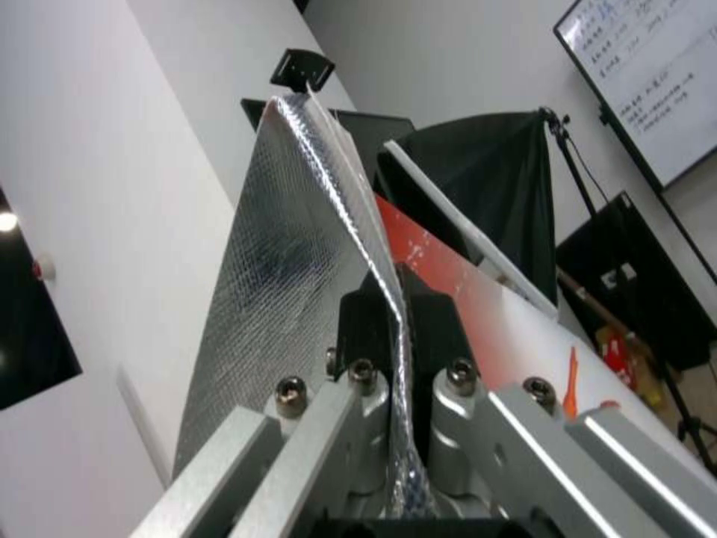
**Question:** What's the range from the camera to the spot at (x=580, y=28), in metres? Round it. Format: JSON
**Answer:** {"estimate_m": 2.0}

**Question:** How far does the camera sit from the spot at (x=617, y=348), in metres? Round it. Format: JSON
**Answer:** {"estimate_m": 2.2}

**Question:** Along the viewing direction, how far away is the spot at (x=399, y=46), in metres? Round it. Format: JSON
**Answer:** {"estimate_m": 2.8}

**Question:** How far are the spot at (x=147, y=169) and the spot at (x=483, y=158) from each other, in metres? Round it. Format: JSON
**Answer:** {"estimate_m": 1.1}

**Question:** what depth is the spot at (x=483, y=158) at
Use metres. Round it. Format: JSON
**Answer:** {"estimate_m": 1.2}

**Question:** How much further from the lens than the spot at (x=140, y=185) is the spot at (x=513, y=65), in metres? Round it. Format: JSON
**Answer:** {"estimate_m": 1.3}

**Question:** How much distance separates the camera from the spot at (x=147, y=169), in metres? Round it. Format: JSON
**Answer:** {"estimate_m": 1.1}

